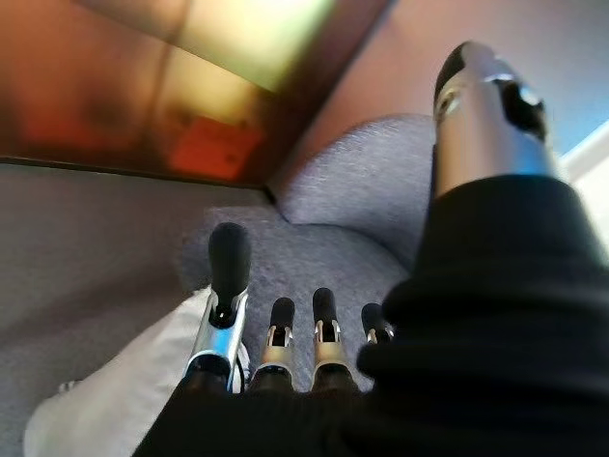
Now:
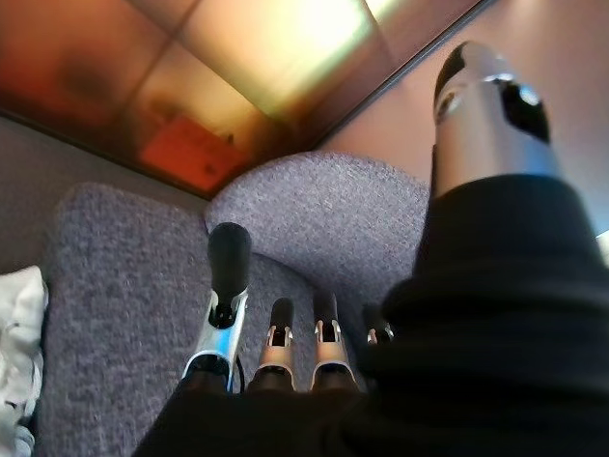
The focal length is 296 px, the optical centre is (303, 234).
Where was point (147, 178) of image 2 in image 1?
[180, 184]
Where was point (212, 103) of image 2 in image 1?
[221, 96]
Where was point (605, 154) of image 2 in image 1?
[603, 46]
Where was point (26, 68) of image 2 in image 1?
[54, 116]
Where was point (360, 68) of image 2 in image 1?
[348, 15]
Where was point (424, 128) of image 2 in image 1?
[425, 61]
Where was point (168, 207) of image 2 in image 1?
[251, 209]
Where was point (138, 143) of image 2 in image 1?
[164, 154]
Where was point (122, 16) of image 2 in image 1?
[125, 40]
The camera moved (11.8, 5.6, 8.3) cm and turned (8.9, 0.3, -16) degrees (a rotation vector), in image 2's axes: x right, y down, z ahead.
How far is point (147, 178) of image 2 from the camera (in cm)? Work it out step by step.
Same point in image 1: (180, 184)
Lens distortion: small
Corrected for the turn = (180, 184) rotated by (-8.9, -0.3, 16) degrees = (193, 198)
Parallax in x = 193 − 147 = 46 px
Pixels from centre = 193 − 303 = -110 px
Depth = (focal length × move right − pixels from centre × move ahead) ÷ parallax = (296 × 11.8 − (-110) × 8.3) ÷ 46 = (3492.8 − (-913)) ÷ 46 = 4405.8 ÷ 46 = 95.8 cm
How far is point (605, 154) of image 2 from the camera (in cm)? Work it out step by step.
Same point in image 1: (603, 46)
Lens distortion: too large to triangulate
Estimated depth ≈ 67.3 cm
